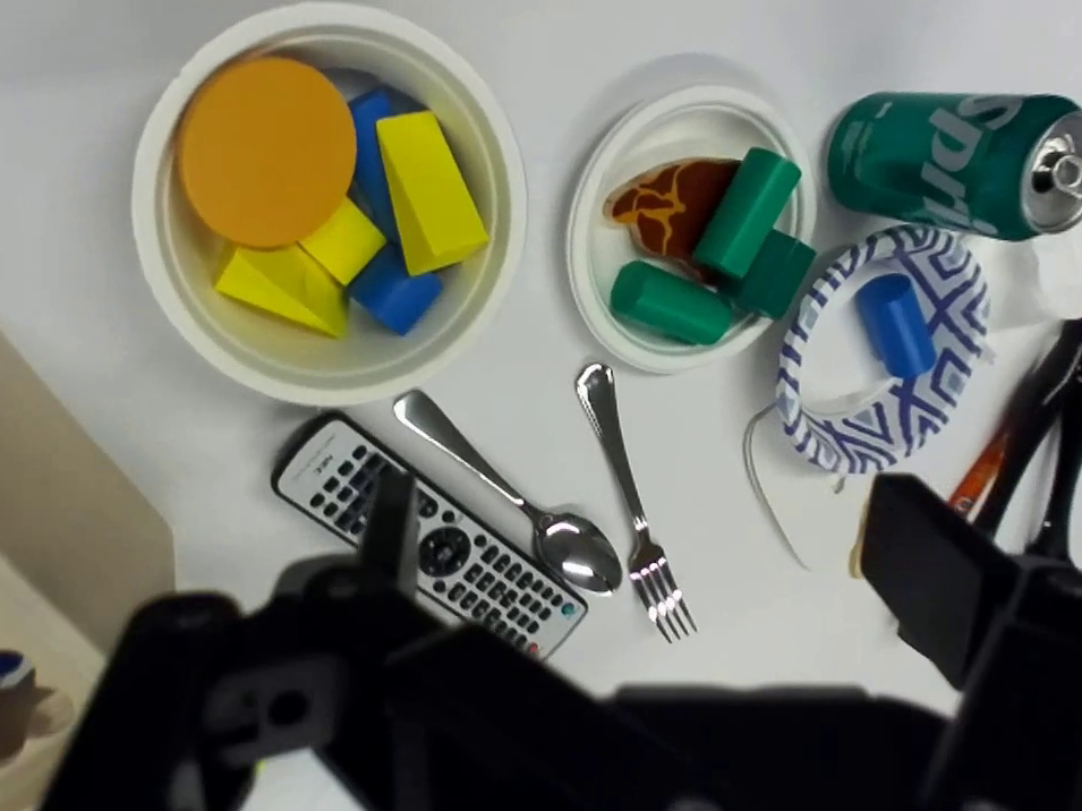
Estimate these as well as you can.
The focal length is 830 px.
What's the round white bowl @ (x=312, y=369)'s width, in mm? around 150 mm
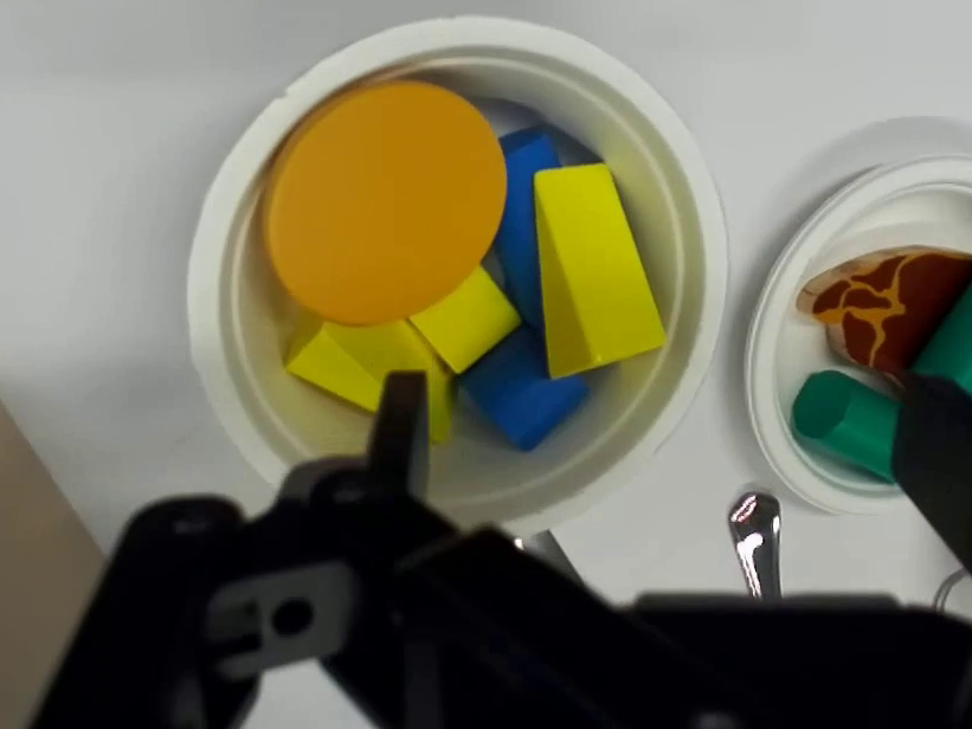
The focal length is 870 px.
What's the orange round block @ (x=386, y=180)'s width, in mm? around 68 mm
